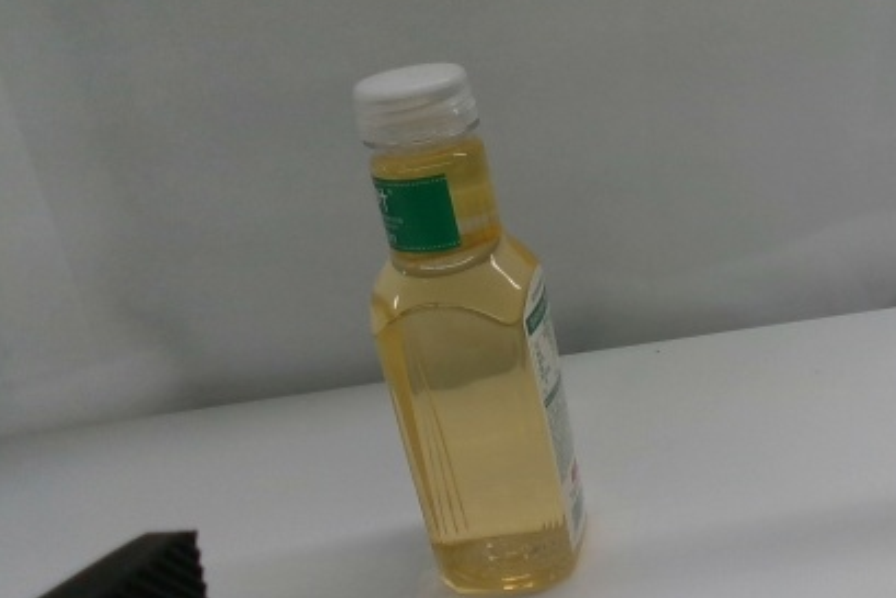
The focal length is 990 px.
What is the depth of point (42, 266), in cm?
55.6
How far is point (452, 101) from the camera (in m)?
0.312
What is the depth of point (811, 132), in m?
0.562
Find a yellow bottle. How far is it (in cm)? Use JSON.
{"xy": [472, 430], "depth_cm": 35.6}
